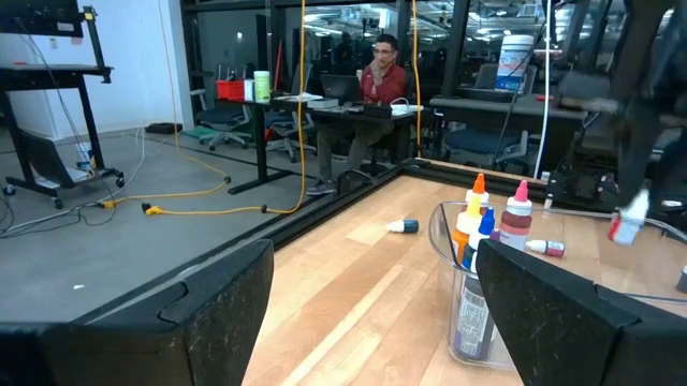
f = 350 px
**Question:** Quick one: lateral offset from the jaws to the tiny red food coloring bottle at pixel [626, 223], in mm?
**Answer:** Right: 243 mm

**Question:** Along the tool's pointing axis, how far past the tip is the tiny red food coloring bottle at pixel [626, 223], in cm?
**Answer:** 18.8 cm

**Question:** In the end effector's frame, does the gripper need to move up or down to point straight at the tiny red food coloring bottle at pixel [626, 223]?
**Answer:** Down

